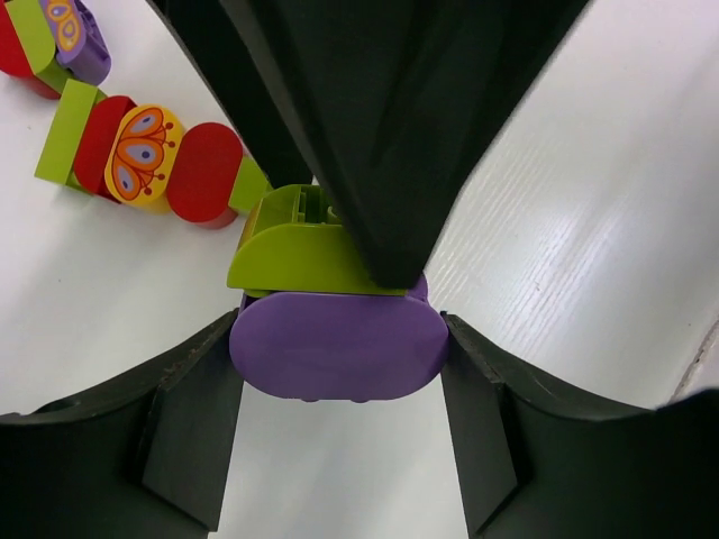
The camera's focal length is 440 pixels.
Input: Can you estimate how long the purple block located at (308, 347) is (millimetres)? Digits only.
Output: 61
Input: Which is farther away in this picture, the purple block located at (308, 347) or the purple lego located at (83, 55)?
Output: purple lego
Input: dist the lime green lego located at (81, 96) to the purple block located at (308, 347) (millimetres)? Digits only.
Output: 246
